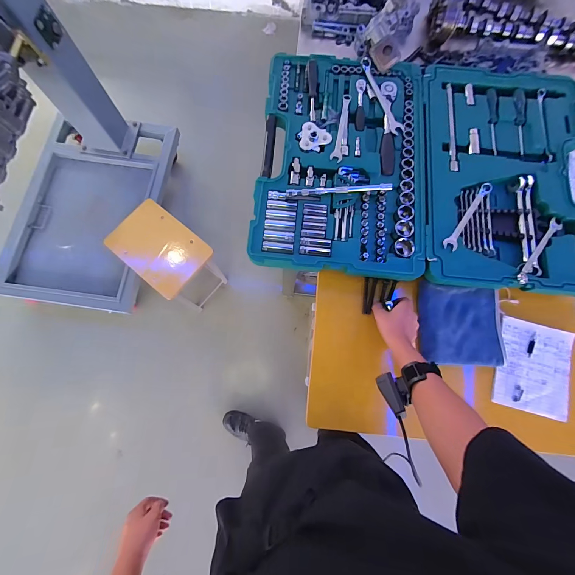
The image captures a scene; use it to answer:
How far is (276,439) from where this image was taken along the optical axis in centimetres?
97.3

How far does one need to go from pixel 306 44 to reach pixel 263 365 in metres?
1.24

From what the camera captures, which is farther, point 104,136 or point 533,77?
point 104,136

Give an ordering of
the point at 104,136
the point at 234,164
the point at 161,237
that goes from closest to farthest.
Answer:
the point at 161,237
the point at 104,136
the point at 234,164

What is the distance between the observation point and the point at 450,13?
725 millimetres

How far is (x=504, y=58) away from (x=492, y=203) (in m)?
0.40

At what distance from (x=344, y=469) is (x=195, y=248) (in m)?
0.84

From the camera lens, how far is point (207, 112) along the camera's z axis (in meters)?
2.29

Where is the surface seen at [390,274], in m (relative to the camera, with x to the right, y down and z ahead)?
(0.217, -0.027, 0.618)

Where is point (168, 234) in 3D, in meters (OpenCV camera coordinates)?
(-0.427, -0.189, 1.052)

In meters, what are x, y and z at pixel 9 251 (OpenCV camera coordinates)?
(-1.190, -0.155, 1.257)

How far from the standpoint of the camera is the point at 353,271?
626mm

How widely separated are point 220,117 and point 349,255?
221.1cm

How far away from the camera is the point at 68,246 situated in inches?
51.76

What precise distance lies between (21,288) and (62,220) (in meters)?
0.34

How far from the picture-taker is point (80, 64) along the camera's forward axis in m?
1.06

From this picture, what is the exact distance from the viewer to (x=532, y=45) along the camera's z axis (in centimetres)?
76.7

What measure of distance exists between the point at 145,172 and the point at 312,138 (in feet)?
3.38

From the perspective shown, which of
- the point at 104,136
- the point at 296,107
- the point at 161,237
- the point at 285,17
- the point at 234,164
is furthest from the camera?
the point at 234,164

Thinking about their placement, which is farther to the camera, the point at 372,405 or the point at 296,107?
the point at 296,107

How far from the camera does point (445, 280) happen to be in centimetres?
60.8

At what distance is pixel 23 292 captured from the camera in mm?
1238

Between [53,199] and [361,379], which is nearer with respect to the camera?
[361,379]
